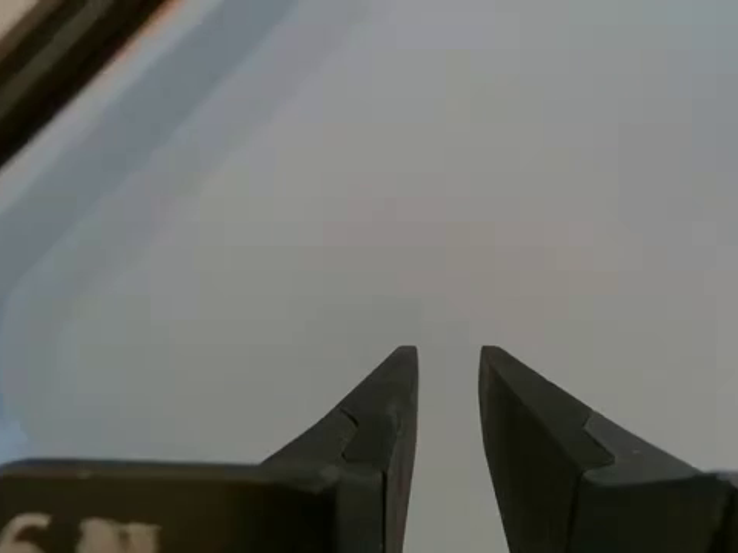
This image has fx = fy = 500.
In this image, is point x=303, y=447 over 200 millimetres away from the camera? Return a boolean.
false
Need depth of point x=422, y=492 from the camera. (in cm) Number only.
19
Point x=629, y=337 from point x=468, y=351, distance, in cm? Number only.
7
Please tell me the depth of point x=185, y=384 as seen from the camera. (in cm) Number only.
19
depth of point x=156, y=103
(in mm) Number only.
195
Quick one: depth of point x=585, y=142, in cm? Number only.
20
